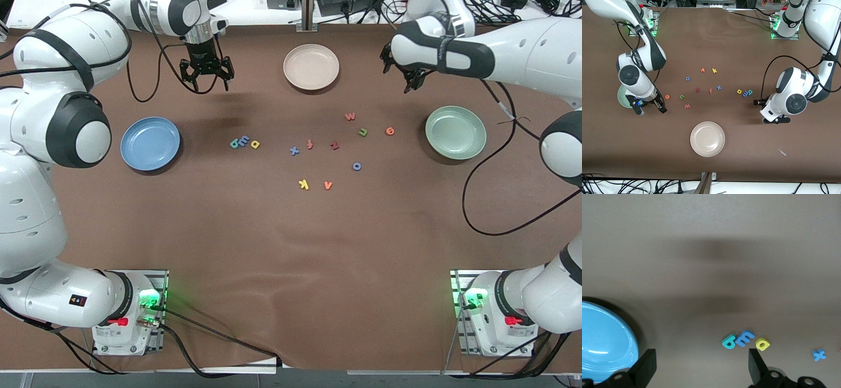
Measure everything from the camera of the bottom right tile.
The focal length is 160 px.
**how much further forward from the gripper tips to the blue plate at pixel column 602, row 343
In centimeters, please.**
about 15.1 cm

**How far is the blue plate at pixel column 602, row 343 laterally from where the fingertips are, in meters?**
left by 0.218 m

